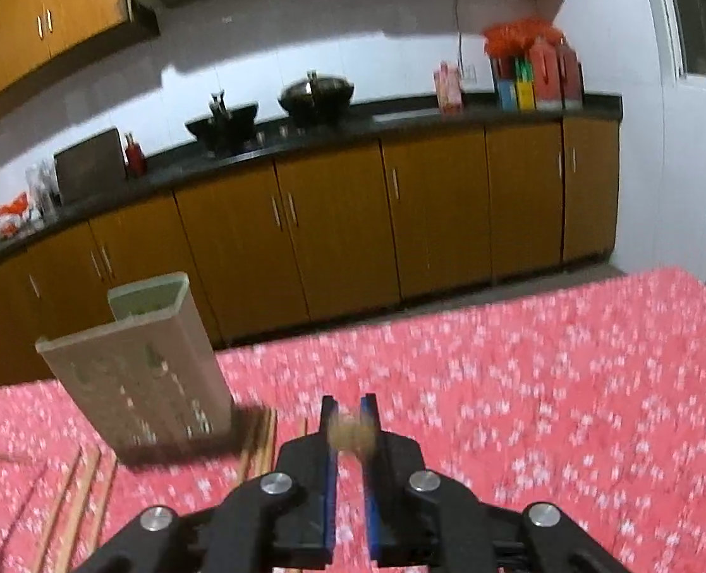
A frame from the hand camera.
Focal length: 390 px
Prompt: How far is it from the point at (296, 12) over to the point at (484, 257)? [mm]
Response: Around 1458 mm.

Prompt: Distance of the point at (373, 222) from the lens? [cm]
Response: Around 143.8 cm.

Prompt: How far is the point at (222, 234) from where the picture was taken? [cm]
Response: Around 135.7 cm.

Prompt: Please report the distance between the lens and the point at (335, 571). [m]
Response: Around 0.194 m.

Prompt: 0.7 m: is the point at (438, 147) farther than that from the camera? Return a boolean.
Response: True

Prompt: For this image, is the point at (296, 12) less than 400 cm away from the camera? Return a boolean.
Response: True

